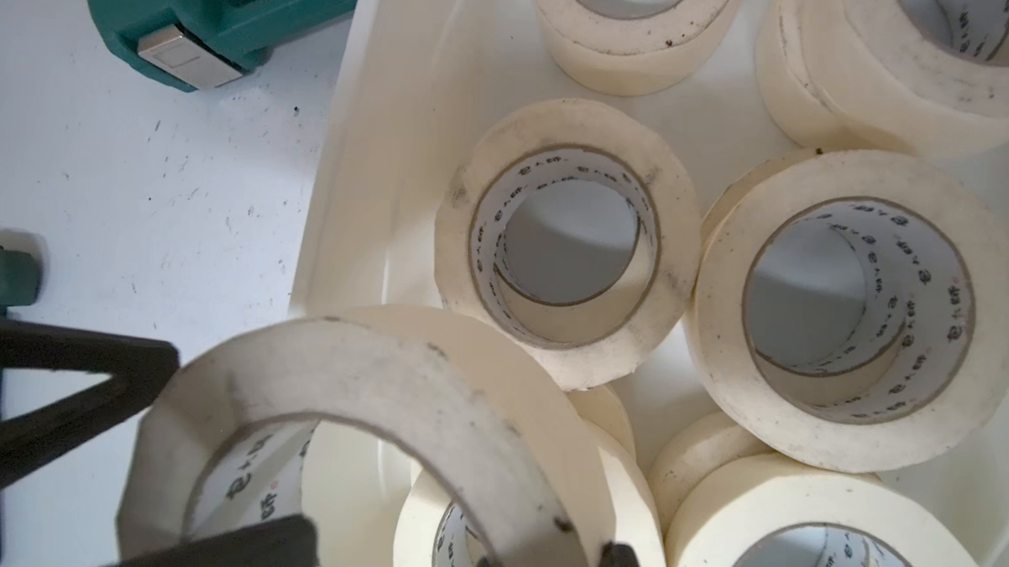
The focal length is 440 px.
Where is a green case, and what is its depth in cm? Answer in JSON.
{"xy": [203, 10], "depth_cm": 24.9}
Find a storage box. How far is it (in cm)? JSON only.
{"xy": [342, 172], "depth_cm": 18.8}
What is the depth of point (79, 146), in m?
0.309
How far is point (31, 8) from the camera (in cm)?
31.9
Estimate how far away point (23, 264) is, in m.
0.304
